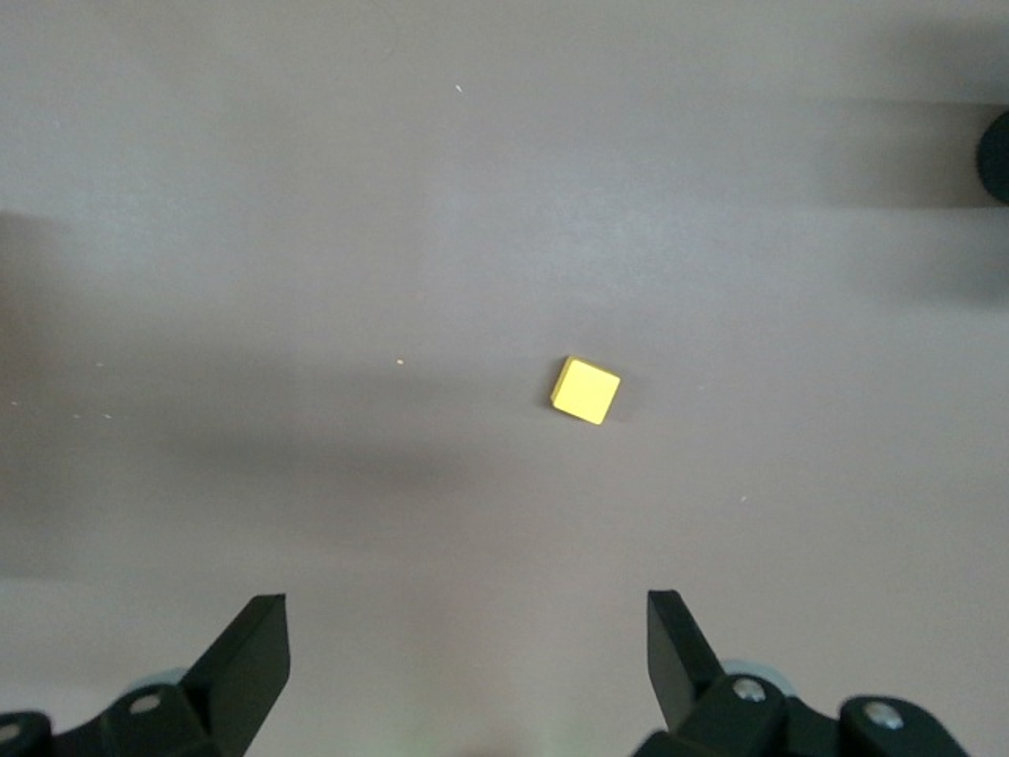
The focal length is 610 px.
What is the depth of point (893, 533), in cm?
65.2
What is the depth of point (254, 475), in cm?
64.8
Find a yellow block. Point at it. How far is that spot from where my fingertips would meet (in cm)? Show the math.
Where the fingertips would meet: at (468, 603), depth ≈ 16.4 cm
Yellow block: at (587, 387), depth ≈ 58.7 cm
Forward = object depth - fingertip depth = 58.7 - 16.4 = 42.3 cm
Right of the fingertips ≈ 8.6 cm
Down from the fingertips ≈ -5.4 cm
Distance = √(forward² + right² + down²) = √(42.3² + 8.6² + (-5.4)²) = 43.5 cm
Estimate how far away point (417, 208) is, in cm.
60.6
